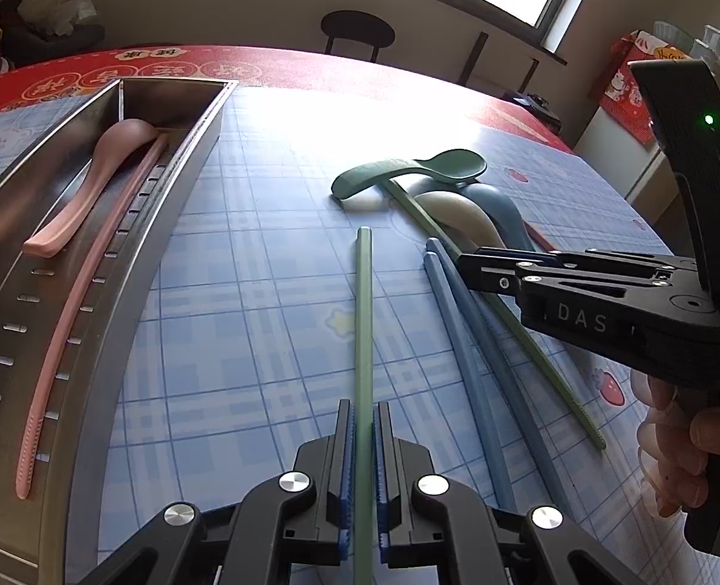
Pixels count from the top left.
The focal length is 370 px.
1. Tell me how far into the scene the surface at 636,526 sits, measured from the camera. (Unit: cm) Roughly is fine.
It's about 12 centimetres away.
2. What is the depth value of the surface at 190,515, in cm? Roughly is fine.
Approximately 6 centimetres.
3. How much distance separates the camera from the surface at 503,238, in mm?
Roughly 246 millimetres from the viewpoint.
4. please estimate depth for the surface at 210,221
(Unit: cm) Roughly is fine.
About 18 centimetres.
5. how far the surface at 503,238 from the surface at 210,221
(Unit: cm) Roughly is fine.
The distance is about 19 centimetres.
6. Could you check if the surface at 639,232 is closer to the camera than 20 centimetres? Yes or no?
no
